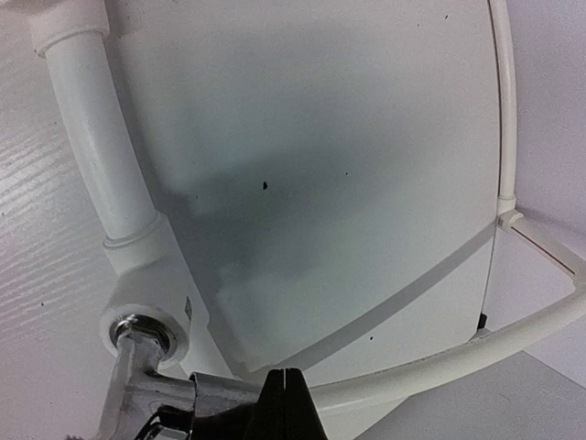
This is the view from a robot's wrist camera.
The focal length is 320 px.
Question: Camera-wise, the point at (483,100) or the point at (89,18), which is closer? Tell me briefly.
Answer: The point at (89,18) is closer.

Question: Verify: the point at (410,192) has smaller depth from the camera than the silver faucet @ (137,367). Yes or no?
Answer: No

Question: does the point at (216,329) sit further than 29cm away from the lens
Yes or no?
Answer: No

Question: For this image, determine the depth of the point at (276,107). Tell me briefly.
Answer: 17cm.

Question: For this image, determine the depth of the point at (497,259). Tell me briefly.
Answer: The point at (497,259) sits about 39cm away.

Question: How far does the point at (216,329) sit from the silver faucet @ (137,367)? Tell me briefly.
Answer: Straight line: 10cm.

